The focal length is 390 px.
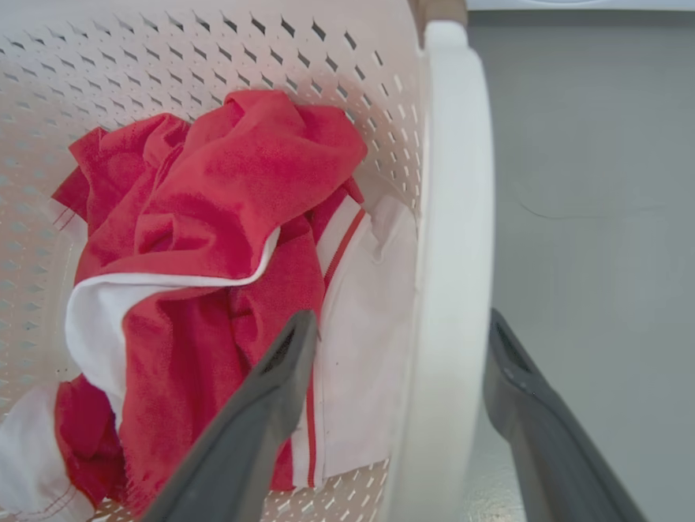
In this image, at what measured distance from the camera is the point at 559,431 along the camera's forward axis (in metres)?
0.064

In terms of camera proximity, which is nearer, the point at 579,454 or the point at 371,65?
the point at 579,454

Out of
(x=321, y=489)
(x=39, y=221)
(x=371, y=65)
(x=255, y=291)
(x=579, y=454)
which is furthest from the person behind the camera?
(x=39, y=221)

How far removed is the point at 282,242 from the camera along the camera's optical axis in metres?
0.155

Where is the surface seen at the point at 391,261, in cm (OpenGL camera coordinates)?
(2.1, -0.1, -17.6)

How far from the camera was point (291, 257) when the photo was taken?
0.154m

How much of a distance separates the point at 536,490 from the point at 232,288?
0.123 metres

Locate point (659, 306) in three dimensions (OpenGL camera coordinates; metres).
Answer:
(0.148, -0.022, -0.168)

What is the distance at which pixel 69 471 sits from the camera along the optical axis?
14.8cm

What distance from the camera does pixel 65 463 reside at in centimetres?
14.6

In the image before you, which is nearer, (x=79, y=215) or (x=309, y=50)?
(x=309, y=50)

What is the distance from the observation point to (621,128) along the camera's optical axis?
0.180 m

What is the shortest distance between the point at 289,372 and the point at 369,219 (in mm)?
106

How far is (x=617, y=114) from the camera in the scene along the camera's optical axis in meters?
0.181

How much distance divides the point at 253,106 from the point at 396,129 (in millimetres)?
61

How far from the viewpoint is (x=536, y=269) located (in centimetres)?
18.8

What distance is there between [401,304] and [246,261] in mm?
70

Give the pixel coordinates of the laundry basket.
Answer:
[451,207]
